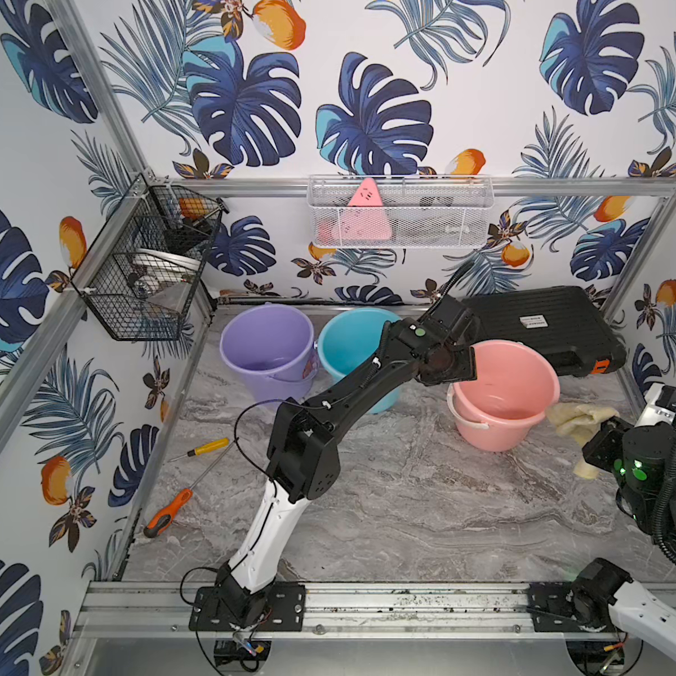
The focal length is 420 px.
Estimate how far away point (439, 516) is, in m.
0.868
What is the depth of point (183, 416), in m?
1.021
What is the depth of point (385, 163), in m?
0.923
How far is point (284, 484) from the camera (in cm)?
59.4
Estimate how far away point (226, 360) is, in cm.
89.8
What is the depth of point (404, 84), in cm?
79.7
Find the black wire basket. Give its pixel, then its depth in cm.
(139, 279), 85.3 cm
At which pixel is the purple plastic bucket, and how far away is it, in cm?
(272, 347), 94.0 cm
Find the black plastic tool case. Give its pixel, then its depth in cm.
(590, 321), 111.5 cm
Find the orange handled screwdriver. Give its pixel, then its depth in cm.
(161, 522), 83.6 cm
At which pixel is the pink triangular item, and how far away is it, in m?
(364, 216), 0.937 m
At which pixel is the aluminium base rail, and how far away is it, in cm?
(110, 611), 77.4 cm
